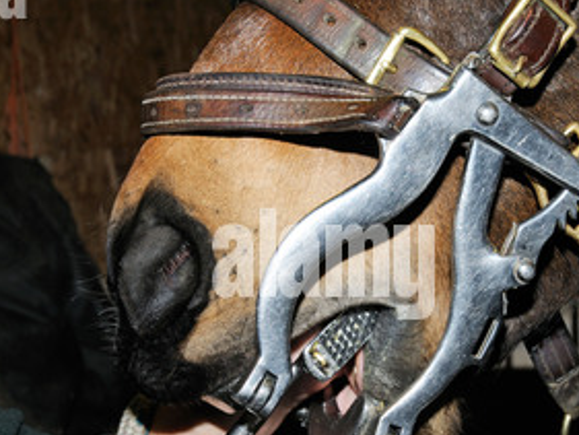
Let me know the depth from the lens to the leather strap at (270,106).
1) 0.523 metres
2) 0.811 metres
2
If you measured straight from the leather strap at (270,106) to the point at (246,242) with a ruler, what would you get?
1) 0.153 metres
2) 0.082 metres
2
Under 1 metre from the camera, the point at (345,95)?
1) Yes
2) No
1
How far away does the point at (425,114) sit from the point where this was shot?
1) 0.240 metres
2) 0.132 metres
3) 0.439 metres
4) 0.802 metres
4
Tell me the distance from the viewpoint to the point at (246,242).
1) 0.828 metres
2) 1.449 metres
1
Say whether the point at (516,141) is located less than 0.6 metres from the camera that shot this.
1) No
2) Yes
1
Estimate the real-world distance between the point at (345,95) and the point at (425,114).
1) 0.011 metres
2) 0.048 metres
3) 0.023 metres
2
